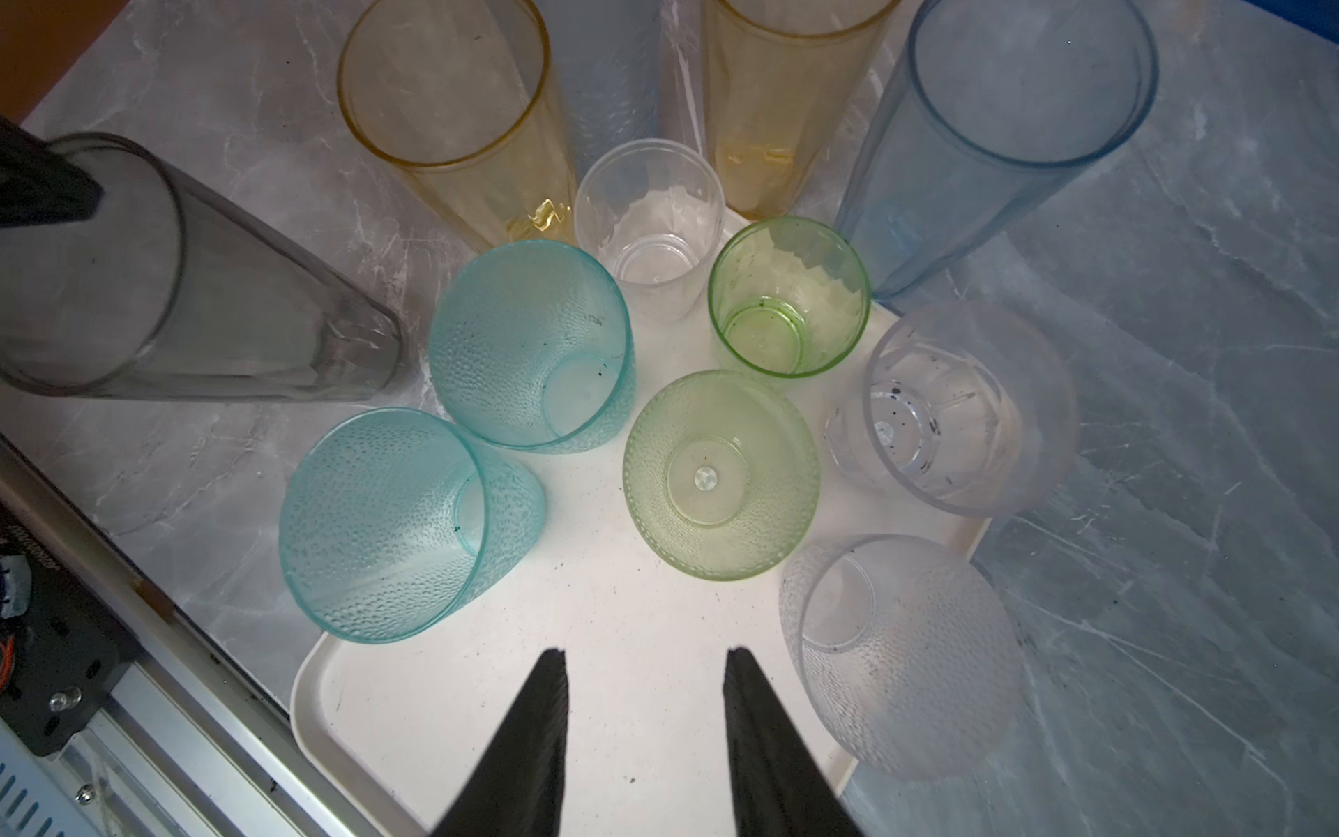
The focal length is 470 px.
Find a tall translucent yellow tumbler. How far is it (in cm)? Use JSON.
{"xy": [420, 71], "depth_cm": 20.4}
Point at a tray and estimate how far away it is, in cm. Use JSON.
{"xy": [397, 710], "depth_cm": 26.8}
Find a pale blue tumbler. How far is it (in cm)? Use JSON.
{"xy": [936, 193], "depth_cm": 18.4}
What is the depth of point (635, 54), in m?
0.228
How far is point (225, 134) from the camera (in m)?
0.350
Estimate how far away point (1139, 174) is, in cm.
30.2
